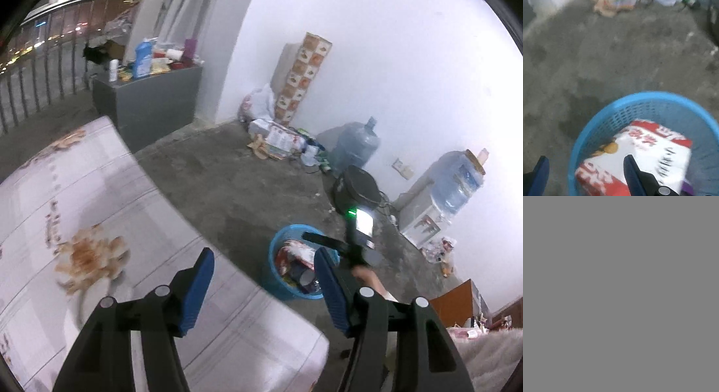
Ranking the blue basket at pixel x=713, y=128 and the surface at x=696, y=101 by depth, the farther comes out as the surface at x=696, y=101.
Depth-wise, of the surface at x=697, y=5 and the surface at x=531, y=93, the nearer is the surface at x=531, y=93.
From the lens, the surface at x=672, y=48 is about 59.6 centimetres away.
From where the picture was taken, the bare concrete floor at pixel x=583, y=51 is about 65.3 centimetres away.
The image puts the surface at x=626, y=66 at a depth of 57.6 centimetres.
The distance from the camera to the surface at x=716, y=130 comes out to 23.1 centimetres.
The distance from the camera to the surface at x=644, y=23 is 69.7 centimetres.
